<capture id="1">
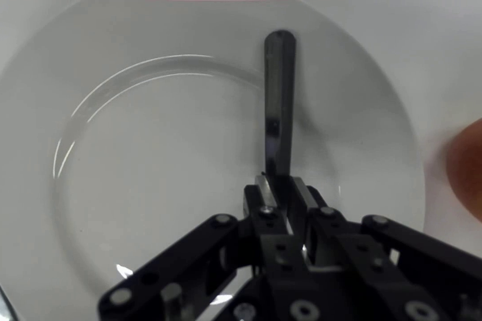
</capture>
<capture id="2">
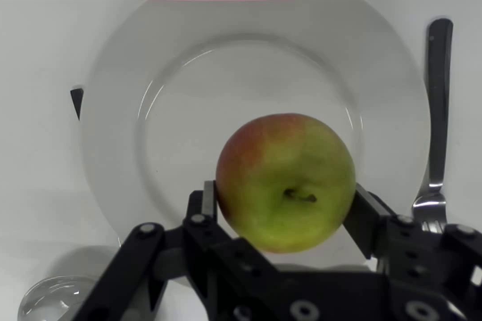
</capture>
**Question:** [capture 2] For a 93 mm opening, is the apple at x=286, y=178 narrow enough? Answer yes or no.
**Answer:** Yes

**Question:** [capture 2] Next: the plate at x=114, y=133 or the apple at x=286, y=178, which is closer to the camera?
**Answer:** The apple

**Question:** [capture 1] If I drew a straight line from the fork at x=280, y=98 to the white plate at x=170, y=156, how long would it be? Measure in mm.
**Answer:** About 76 mm

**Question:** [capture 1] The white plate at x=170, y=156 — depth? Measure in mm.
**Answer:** About 192 mm

